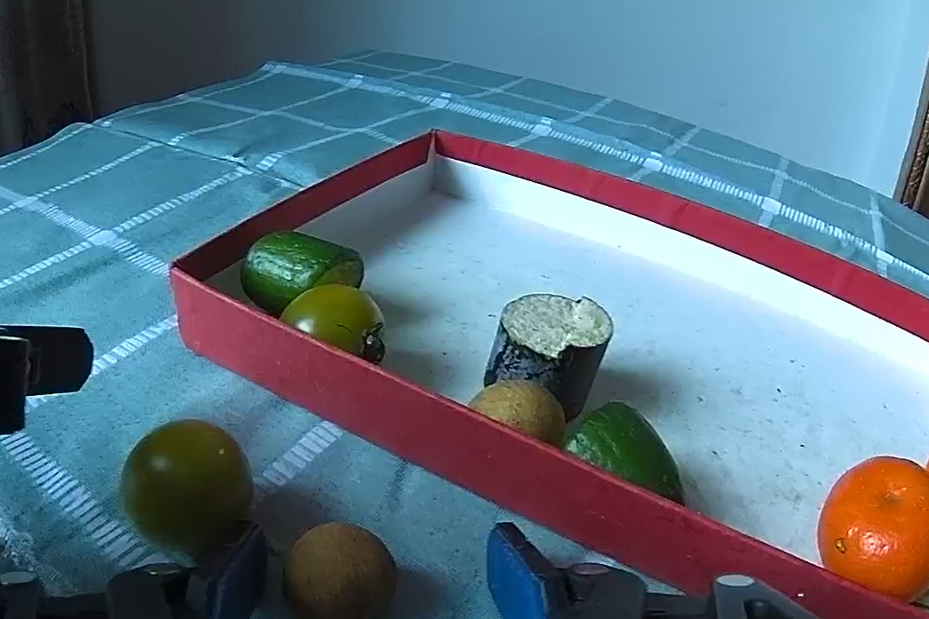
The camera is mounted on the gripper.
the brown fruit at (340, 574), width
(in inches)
1.0 inches
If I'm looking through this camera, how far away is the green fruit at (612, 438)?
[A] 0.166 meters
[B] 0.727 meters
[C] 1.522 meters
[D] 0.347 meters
A
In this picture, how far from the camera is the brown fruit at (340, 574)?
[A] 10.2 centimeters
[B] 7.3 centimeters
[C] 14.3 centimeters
C
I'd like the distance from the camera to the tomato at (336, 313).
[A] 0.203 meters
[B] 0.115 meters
A
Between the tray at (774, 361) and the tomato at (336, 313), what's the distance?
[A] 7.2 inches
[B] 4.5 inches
A
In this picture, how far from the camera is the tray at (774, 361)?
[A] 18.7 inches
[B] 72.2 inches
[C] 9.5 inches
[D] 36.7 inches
C
